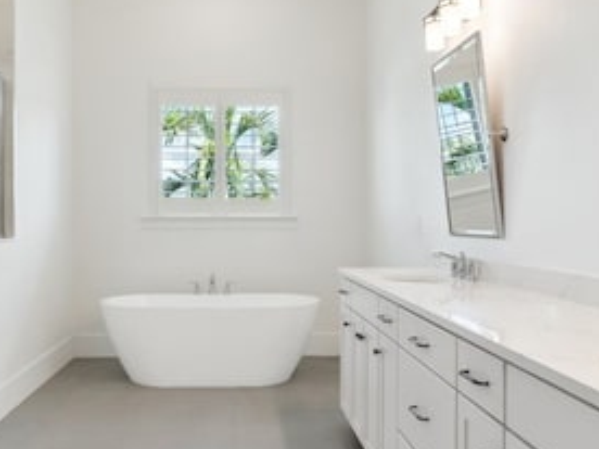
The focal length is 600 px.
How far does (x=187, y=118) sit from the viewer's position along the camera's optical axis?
16.0 feet

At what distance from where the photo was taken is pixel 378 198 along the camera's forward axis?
4531 millimetres

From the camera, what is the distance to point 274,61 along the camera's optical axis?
4.90 m

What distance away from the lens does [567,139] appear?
6.82 ft

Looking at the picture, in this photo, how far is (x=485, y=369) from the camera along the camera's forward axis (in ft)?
4.62

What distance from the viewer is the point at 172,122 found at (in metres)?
4.86

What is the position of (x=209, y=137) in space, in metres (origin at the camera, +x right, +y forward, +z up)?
(-0.75, 4.90, 0.71)

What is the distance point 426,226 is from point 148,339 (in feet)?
6.26

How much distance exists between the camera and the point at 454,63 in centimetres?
287

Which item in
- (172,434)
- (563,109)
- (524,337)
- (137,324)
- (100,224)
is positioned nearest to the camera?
(524,337)

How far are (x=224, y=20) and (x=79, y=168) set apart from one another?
1.67 metres

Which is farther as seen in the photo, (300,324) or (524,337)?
(300,324)

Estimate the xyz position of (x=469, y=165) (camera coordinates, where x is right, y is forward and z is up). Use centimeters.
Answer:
(76, 277, 26)

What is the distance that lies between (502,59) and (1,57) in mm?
2801

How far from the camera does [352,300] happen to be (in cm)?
296

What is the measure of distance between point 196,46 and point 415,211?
236 centimetres

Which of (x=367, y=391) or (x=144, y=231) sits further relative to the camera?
(x=144, y=231)

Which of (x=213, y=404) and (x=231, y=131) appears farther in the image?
(x=231, y=131)

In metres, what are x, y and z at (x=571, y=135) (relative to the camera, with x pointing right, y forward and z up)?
(0.89, 2.05, 0.29)

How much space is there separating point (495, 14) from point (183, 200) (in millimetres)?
2956

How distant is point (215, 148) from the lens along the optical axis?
4.90 m

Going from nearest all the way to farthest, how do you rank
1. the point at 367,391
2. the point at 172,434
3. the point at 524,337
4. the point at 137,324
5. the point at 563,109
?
1. the point at 524,337
2. the point at 563,109
3. the point at 367,391
4. the point at 172,434
5. the point at 137,324

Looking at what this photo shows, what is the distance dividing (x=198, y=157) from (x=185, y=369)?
179 cm
